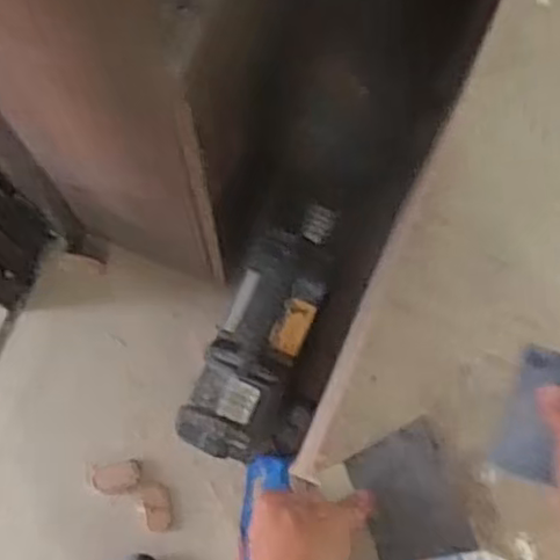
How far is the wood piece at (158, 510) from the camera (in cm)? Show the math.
Endpoints: (153, 482), (160, 532)
Real span ≈ 8.8 cm
Span in pixels = √((160 - 153)² + (532 - 482)²) = 50 px
Focal length ≈ 760 px
Depth = focal length · real span / span in pixels = 760 · 8.8 / 50 = 133.8 cm
